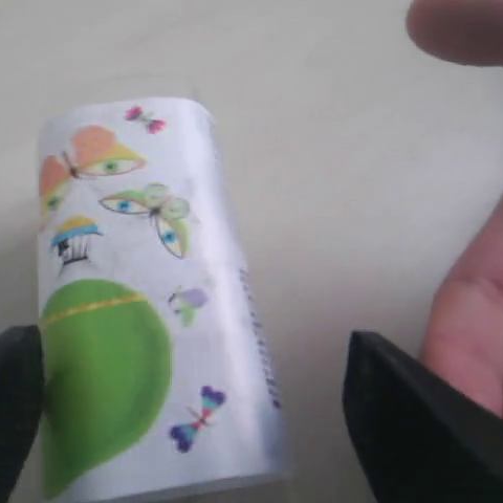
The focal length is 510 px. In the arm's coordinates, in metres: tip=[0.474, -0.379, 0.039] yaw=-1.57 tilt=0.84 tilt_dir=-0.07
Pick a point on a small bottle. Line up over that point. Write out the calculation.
Small bottle: at (147, 304)
Spot straight below the gripper: (203, 366)
Error right in the image ≈ -0.014 m
Error up in the image ≈ 0.014 m
Image right, in the arm's axes = (cos(yaw), sin(yaw)) = (cos(-1.57), sin(-1.57)) = (0.001, -1.000)
Image up, in the arm's axes = (-sin(yaw), cos(yaw)) = (1.000, 0.001)
Move = error right × image right + error up × image up = -0.014 × (0.001, -1.000) + 0.014 × (1.000, 0.001) = (0.014, 0.014) m
Goal = tip + move = (0.474, -0.379) + (0.014, 0.014) = (0.488, -0.365) m
Distance to move = √(0.014² + 0.014²) = 0.01980 m
Lined up already (within 0.02 m)? 0.01980 < 0.02, so yes
